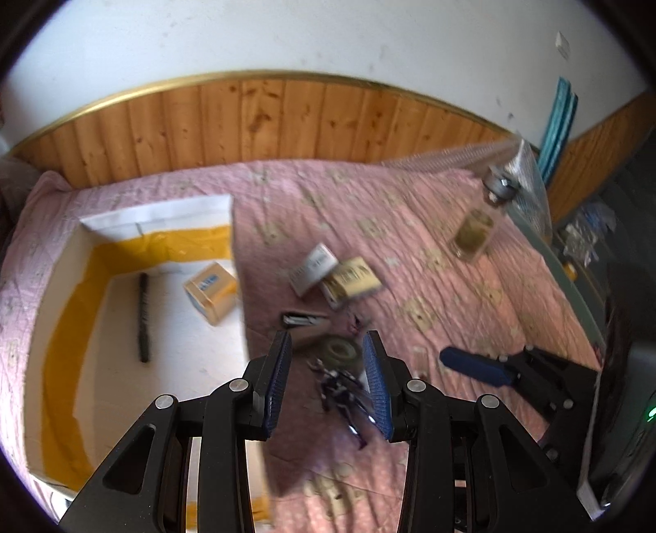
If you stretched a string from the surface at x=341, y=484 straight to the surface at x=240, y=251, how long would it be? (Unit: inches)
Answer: It comes to 13.3 in.
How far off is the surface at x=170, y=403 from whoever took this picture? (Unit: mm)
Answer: Looks like 61 mm.
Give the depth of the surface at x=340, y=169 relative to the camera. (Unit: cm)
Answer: About 58.0 cm.
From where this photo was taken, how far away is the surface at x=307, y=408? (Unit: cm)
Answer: Its depth is about 24.0 cm.
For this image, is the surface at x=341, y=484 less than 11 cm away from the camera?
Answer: no
